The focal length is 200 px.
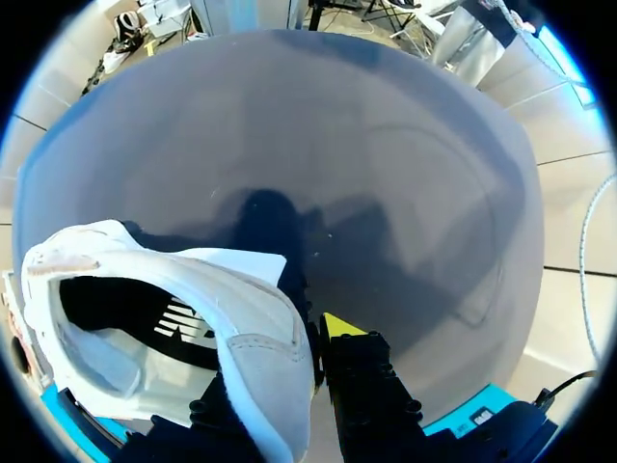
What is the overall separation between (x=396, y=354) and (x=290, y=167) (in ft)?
0.723

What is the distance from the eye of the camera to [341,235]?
17.2 centimetres

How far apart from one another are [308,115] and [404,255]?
0.162m

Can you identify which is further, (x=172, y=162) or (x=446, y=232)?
(x=446, y=232)

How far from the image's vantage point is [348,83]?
6.81 inches

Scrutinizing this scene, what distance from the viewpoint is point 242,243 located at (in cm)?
16.2

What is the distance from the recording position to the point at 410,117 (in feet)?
0.598

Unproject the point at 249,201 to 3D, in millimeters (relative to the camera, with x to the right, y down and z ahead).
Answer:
(-48, -29, 162)

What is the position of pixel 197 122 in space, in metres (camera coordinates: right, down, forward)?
(-0.106, -0.111, 0.154)

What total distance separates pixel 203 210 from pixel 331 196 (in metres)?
0.110

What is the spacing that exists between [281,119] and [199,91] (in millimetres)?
103

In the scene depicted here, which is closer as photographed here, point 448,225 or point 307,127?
point 307,127

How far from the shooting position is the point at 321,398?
0.169m

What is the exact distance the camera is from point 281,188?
0.543ft

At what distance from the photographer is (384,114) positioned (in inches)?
7.00

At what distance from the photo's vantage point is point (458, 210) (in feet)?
0.627

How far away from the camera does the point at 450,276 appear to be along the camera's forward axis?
7.48 inches

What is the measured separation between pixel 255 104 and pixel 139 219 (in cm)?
15.8

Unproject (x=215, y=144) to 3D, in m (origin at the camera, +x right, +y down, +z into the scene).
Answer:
(-0.082, -0.083, 0.158)

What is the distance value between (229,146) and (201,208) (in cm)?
6.1
